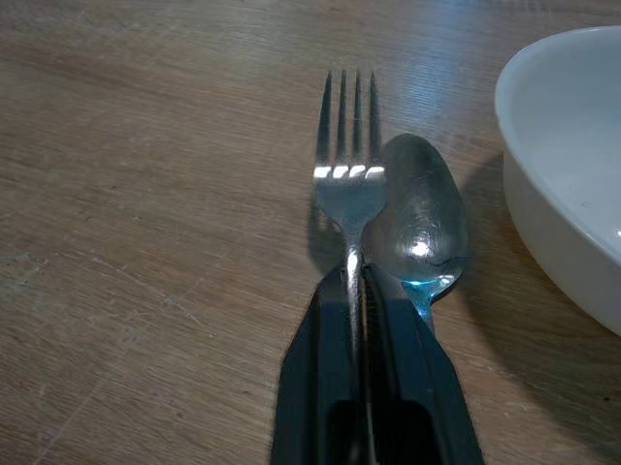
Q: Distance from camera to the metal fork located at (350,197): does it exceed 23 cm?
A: No.
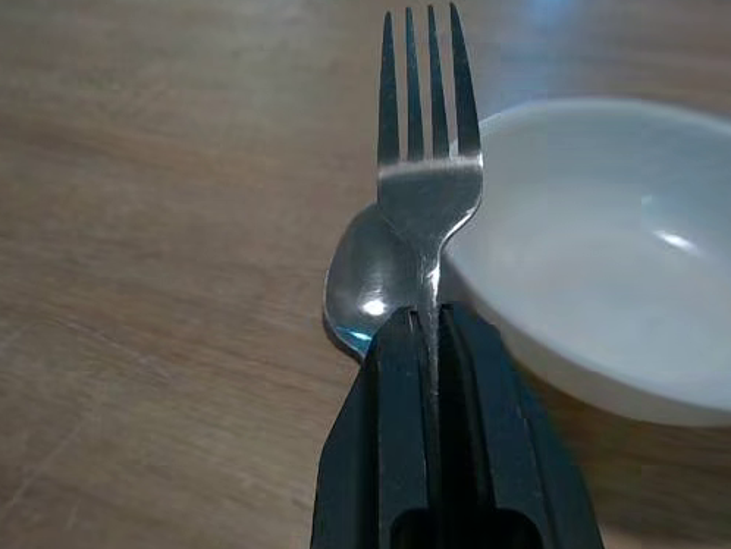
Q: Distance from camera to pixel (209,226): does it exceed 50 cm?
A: No.
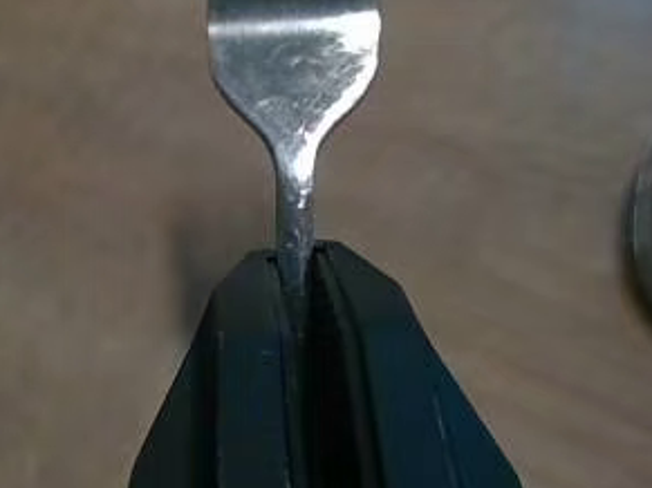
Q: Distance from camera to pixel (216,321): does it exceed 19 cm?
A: No.
